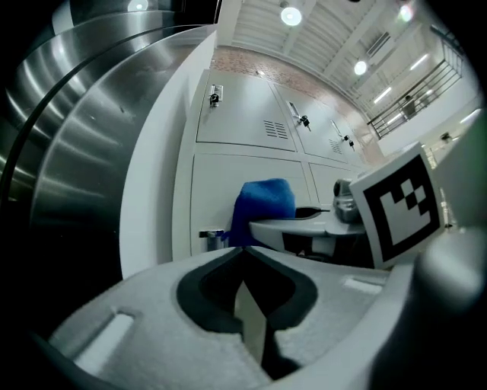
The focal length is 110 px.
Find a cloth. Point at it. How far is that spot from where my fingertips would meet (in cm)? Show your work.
Where the fingertips would meet: at (252, 246), depth ≈ 11.0 cm
Cloth: at (266, 199), depth ≈ 14.2 cm
Forward = object depth - fingertip depth = 14.2 - 11.0 = 3.2 cm
Right of the fingertips ≈ 2.0 cm
Down from the fingertips ≈ -4.6 cm
Straight-line distance = √(forward² + right² + down²) = √(3.2² + 2.0² + (-4.6)²) = 5.9 cm
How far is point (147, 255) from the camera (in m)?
0.14
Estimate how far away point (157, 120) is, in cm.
18.2
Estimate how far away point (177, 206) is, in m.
0.18
